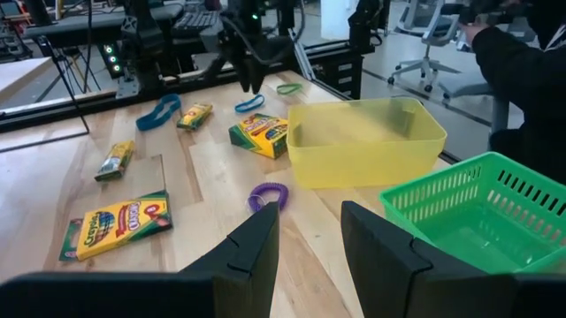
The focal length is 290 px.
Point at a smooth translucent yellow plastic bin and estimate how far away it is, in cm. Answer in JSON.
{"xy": [334, 128], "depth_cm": 44.8}
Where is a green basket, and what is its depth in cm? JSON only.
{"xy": [484, 208], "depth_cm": 31.4}
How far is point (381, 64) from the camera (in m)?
3.456
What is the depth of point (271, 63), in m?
0.472
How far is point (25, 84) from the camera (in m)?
0.406
